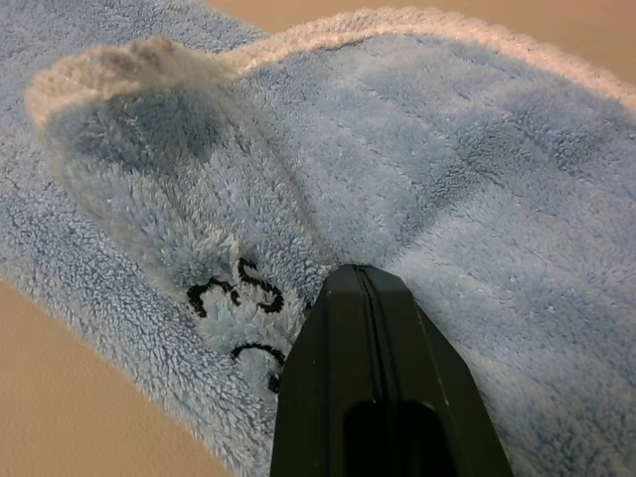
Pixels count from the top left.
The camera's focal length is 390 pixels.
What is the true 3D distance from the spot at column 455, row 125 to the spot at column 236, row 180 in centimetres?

6

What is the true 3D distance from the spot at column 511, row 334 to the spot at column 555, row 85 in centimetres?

6

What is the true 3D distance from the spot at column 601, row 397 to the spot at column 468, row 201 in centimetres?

5

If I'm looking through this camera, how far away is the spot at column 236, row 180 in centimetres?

9

